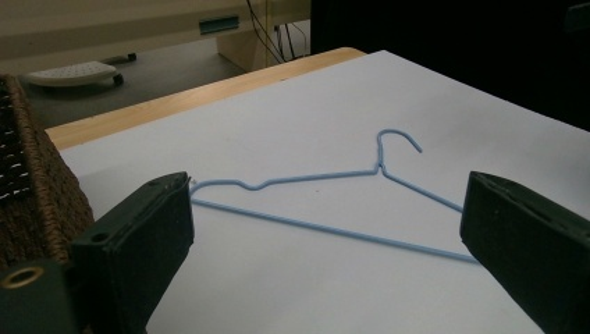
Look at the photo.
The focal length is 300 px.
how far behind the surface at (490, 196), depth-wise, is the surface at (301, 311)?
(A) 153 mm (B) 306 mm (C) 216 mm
A
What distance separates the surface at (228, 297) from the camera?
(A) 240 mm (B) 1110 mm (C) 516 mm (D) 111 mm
A
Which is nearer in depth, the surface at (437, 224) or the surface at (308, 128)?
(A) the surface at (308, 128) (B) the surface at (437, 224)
B
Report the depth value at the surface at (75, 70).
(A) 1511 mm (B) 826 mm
A
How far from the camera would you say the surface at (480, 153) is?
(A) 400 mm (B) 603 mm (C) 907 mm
A
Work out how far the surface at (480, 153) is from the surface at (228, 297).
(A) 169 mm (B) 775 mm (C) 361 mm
C
